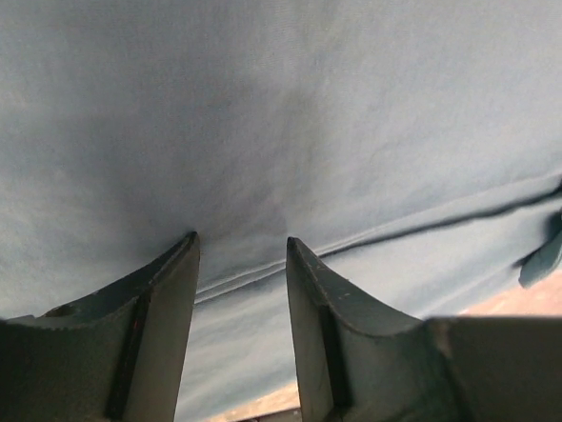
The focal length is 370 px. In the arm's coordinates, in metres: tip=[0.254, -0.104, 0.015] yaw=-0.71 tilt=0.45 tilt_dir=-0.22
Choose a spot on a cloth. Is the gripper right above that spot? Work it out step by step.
Cloth: at (366, 113)
Going straight down, the gripper lands at: (231, 226)
Offset right in the image ≈ 0.058 m
Offset up in the image ≈ 0.042 m
Image right, in the arm's axes = (cos(yaw), sin(yaw)) = (cos(-0.71), sin(-0.71)) = (0.758, -0.652)
Image up, in the arm's axes = (-sin(yaw), cos(yaw)) = (0.652, 0.758)
Move = offset right × image right + offset up × image up = 0.058 × (0.758, -0.652) + 0.042 × (0.652, 0.758) = (0.071, -0.006) m
Target = tip + move = (0.254, -0.104) + (0.071, -0.006) = (0.325, -0.110) m
Distance to move = √(0.071² + (-0.006)²) = 0.071 m
Lined up (within 0.02 m)? 0.071 ≥ 0.02, so no
